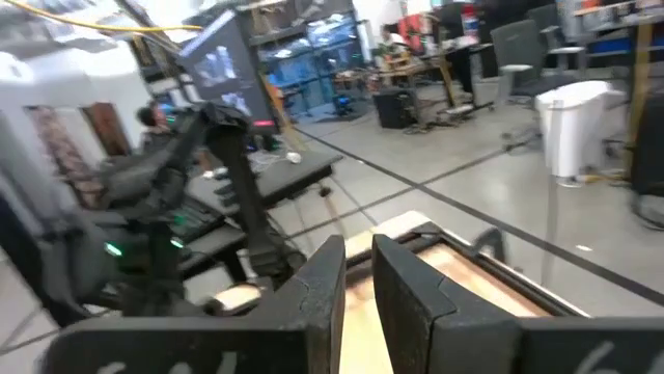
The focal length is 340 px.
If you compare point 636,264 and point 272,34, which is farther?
point 272,34

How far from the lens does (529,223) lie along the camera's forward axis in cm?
213.6

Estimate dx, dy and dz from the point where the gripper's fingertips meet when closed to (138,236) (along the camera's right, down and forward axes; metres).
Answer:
(-0.202, 0.028, 0.226)

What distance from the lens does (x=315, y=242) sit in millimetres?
2632

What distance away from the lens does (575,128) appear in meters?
2.263

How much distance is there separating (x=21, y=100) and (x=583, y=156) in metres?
6.171

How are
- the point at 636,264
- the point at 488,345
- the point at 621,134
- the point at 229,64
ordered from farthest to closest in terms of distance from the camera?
the point at 621,134, the point at 636,264, the point at 229,64, the point at 488,345

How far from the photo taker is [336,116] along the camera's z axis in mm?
6381

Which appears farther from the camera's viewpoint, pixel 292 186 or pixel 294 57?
pixel 294 57

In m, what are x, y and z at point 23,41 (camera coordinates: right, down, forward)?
(-3.904, -1.903, 4.242)

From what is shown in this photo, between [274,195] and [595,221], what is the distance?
6.608 feet

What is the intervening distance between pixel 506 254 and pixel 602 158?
8.331 feet

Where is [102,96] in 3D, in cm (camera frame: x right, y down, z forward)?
(-335.2, -138.8, 489.6)

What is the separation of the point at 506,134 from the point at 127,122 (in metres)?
5.293

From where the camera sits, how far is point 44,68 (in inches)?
173.78

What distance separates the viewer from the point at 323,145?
5.358m

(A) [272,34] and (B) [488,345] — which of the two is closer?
(B) [488,345]

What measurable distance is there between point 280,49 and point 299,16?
0.631 m

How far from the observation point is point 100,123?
488.5 cm

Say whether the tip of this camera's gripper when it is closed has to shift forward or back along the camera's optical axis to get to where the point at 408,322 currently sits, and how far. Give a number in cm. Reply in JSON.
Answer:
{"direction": "back", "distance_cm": 3.6}

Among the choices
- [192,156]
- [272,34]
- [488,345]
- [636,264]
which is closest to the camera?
[488,345]

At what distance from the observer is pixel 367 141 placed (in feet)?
16.258

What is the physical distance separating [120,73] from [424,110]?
4.663 metres

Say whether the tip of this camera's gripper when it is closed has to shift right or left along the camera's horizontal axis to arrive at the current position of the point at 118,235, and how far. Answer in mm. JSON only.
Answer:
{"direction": "left", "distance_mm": 210}

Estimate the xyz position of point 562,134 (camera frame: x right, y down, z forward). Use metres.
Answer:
(1.632, -0.388, 2.316)

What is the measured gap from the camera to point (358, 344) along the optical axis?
0.563m

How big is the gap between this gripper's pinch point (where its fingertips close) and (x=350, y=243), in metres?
0.779
